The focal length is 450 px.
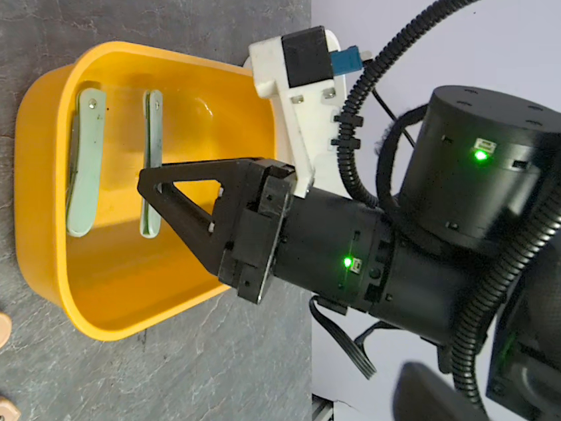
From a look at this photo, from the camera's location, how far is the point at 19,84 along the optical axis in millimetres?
246

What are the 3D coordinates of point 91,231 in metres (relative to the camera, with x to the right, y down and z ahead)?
(-0.137, 0.016, 0.310)

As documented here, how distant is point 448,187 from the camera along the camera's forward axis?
0.211 metres

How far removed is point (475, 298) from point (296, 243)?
0.251 ft

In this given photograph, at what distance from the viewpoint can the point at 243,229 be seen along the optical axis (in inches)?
9.18

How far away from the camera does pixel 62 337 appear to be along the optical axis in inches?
11.80

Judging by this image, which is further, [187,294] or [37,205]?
[187,294]

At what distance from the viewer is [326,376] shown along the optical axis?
80.5 cm

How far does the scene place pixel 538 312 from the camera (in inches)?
8.45

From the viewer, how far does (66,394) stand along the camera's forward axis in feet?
1.007

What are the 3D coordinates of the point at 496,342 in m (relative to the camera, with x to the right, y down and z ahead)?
(0.086, 0.050, 0.231)

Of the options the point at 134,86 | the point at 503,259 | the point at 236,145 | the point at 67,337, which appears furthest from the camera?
the point at 236,145

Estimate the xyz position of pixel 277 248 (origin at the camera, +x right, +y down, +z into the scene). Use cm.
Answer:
(-0.4, 1.7, 24.5)

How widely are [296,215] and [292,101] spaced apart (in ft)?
0.211

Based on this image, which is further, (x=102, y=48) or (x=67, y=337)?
(x=67, y=337)

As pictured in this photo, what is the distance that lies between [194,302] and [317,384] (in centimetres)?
53.7

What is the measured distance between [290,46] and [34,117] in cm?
15.0

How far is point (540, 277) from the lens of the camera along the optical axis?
0.216m

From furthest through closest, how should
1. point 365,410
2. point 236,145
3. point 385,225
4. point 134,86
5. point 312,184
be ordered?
1. point 365,410
2. point 236,145
3. point 134,86
4. point 312,184
5. point 385,225

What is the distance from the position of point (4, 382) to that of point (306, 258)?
7.80 inches

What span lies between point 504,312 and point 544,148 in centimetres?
6.9

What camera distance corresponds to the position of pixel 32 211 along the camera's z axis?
22.9 centimetres

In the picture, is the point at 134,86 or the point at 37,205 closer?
the point at 37,205
